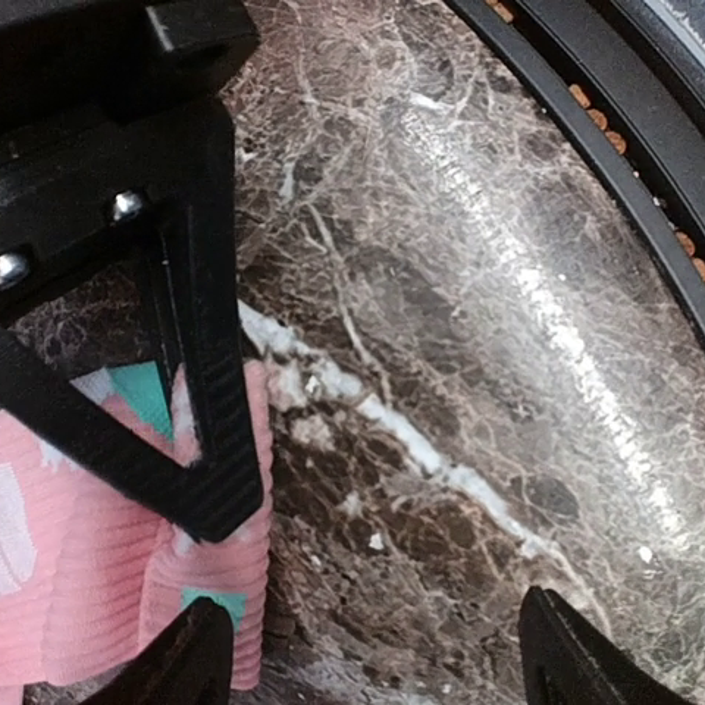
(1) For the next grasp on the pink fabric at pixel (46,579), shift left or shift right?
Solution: Left.
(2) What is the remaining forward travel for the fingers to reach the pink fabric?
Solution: 1.9 cm.
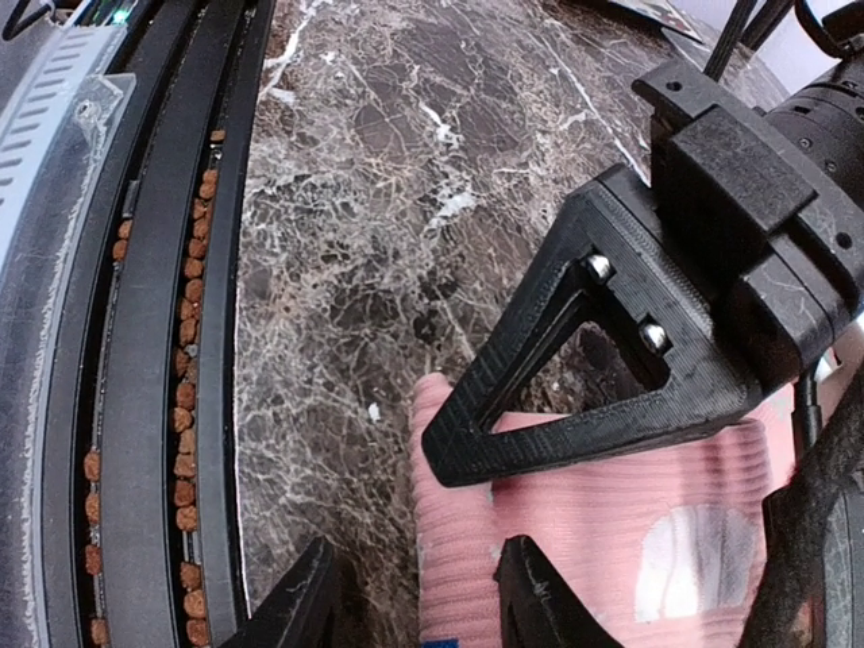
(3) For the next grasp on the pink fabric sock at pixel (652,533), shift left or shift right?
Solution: Right.
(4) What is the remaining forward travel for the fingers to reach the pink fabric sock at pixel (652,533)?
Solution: 2.6 cm.
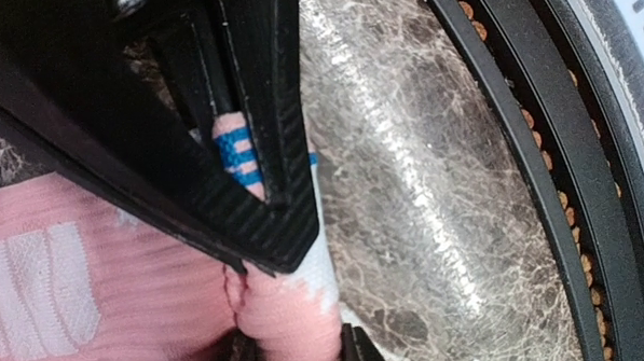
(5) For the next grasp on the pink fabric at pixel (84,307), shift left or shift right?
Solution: Left.
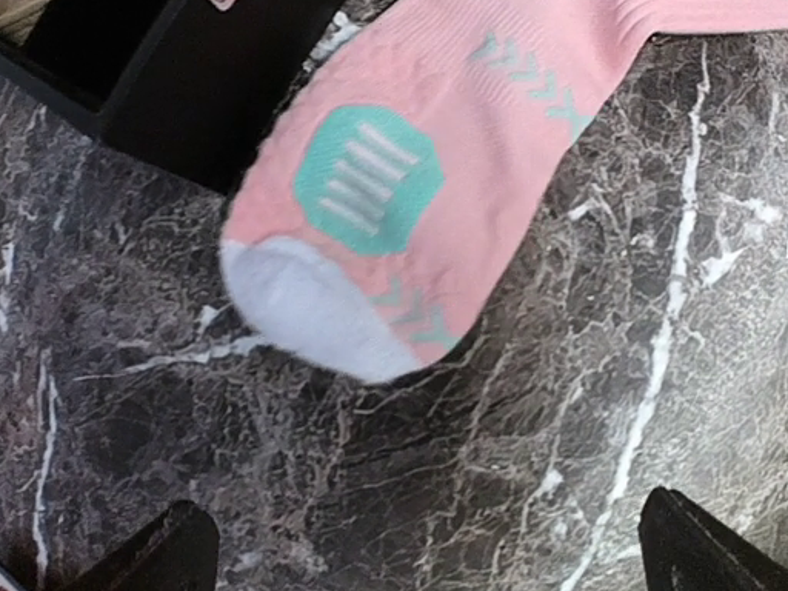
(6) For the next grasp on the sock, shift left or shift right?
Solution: Left.
